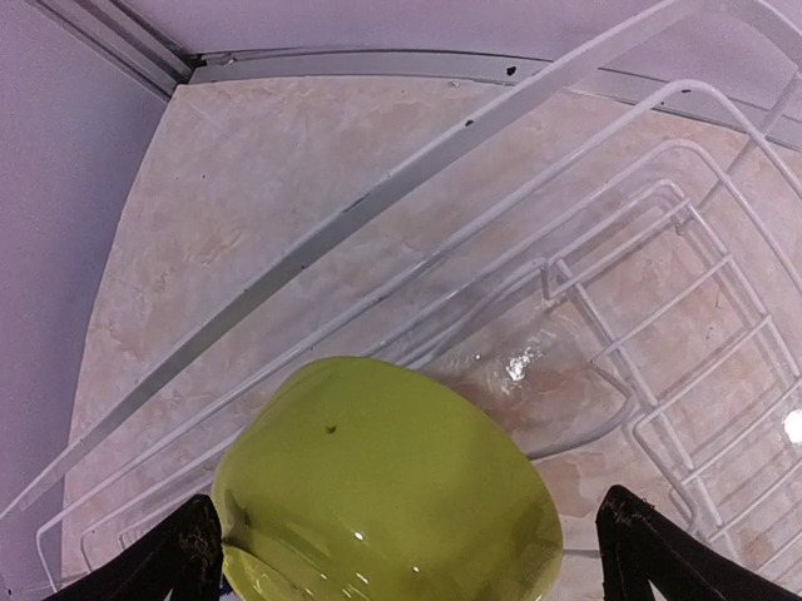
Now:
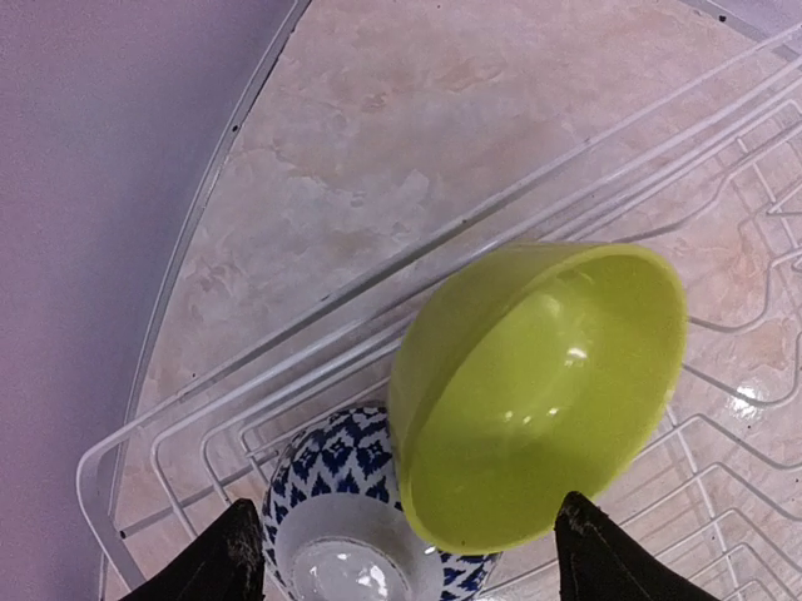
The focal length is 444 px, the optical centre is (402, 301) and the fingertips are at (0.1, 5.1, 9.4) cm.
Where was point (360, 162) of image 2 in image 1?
[152, 337]
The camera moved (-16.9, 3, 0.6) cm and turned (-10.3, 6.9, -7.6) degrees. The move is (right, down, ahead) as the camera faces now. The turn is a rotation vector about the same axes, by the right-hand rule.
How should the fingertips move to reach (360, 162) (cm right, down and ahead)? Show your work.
Same point in image 1: (152, 337)
Lens distortion: too large to triangulate
Depth by eye ≈ 22.9 cm
Right of the camera ≈ -2.2 cm
Down from the camera ≈ -7.5 cm
From the fingertips = (right, down, depth) − fingertips = (-2.2, -7.5, 22.9) − (0.1, 5.1, 9.4) = (-2.3, -12.6, 13.5) cm
If I closed now, would that point be between the fingertips? no
